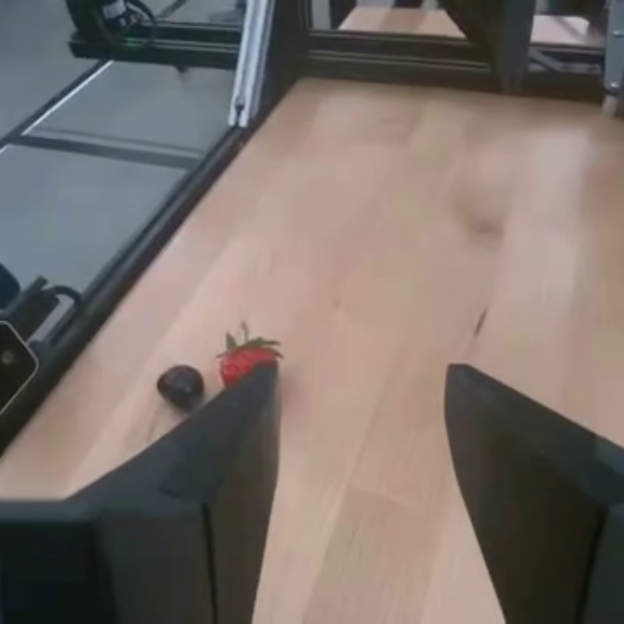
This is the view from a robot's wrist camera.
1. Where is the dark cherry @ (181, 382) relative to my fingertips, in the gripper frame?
Left: 7.9 cm, down: 9.0 cm, forward: 18.0 cm.
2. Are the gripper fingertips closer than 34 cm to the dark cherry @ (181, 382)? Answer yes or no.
Yes.
